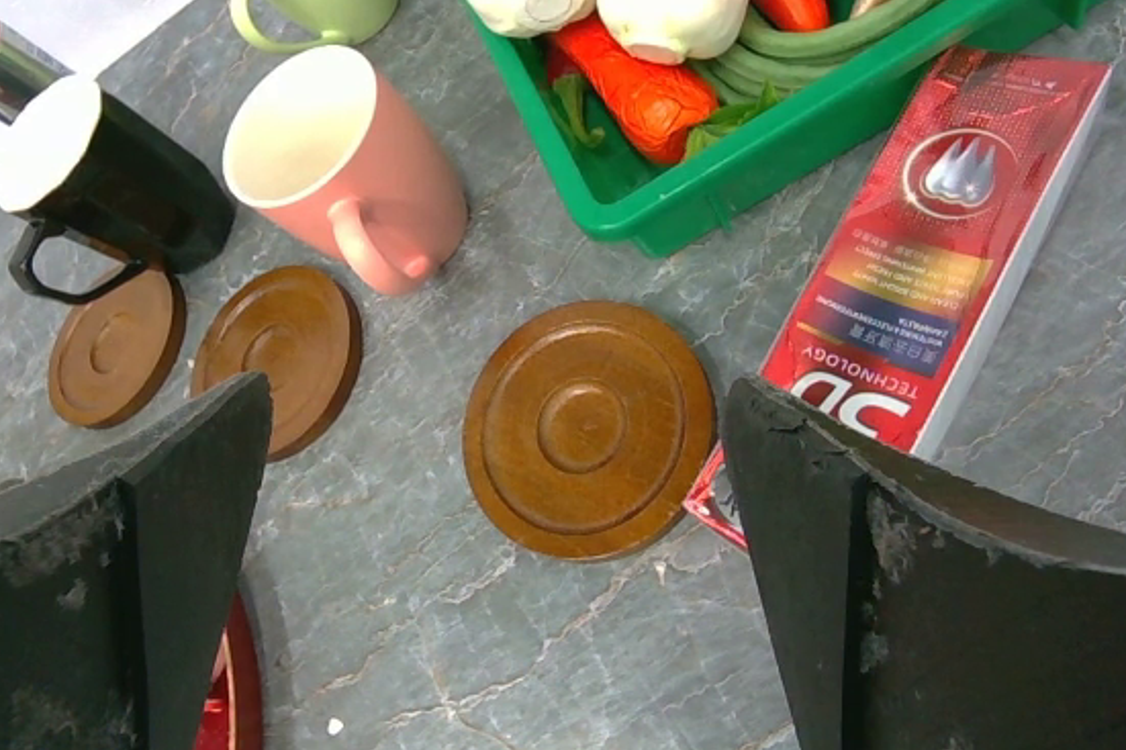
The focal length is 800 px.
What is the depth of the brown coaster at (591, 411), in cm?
32.8
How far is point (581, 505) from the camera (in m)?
0.319
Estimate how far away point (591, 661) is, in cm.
30.2
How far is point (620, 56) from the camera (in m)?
0.352
